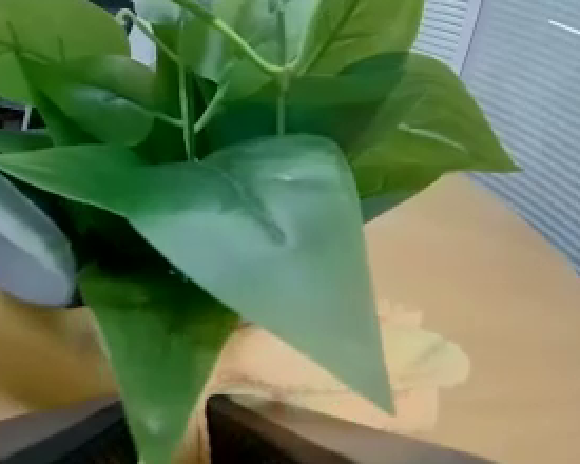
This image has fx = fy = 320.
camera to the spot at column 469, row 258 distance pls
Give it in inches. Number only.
15.9

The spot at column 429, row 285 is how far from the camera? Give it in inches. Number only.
13.0

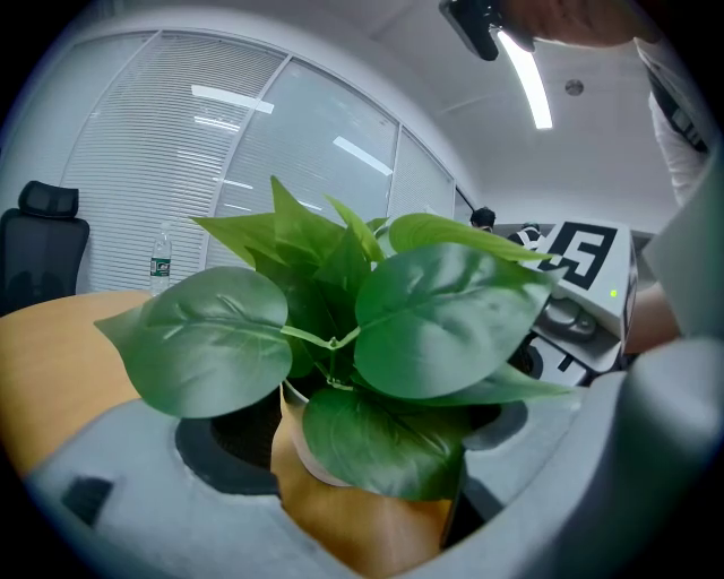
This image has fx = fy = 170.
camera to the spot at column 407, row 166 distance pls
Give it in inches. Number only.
53.5

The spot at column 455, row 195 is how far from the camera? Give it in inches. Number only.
77.5

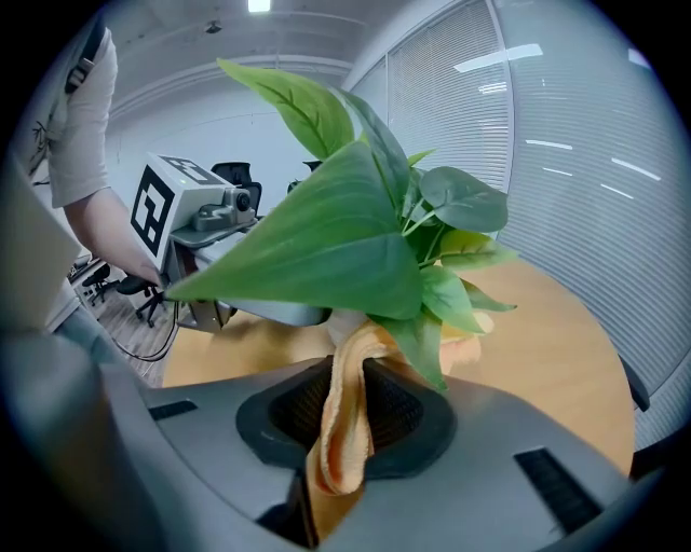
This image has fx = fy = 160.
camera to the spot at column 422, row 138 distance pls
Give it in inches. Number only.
35.3

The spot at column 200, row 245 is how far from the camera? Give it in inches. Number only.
3.7

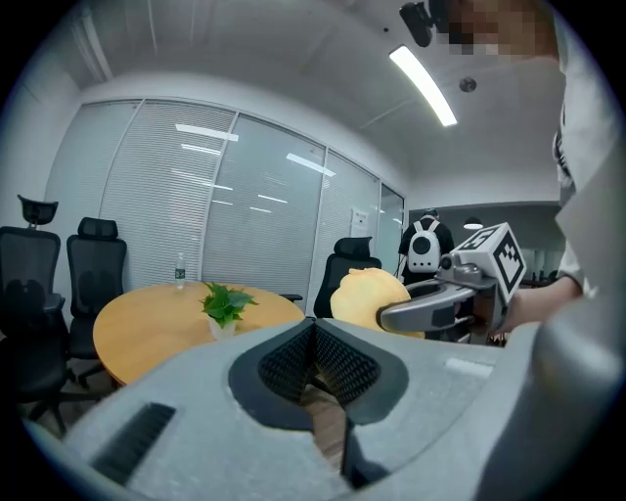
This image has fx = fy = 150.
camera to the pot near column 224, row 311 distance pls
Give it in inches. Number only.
16.0

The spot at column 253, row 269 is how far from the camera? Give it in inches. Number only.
51.4

